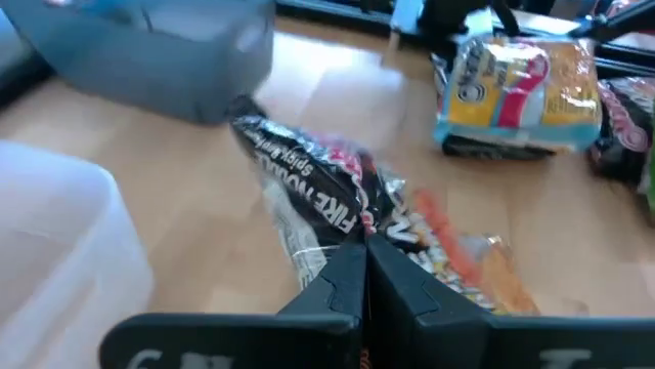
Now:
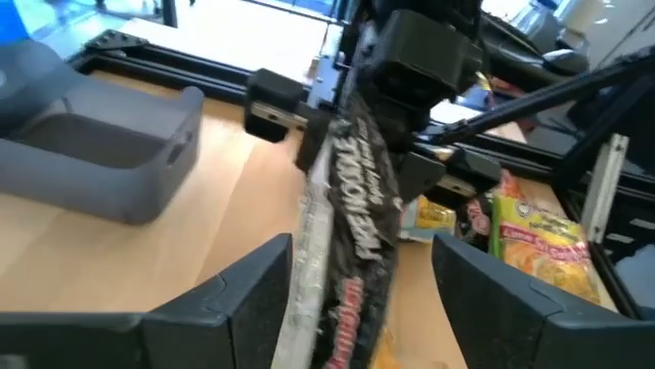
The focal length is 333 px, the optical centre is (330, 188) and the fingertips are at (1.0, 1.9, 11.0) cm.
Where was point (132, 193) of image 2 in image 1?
[205, 69]
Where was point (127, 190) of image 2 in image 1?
[200, 64]
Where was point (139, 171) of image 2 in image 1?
[212, 41]
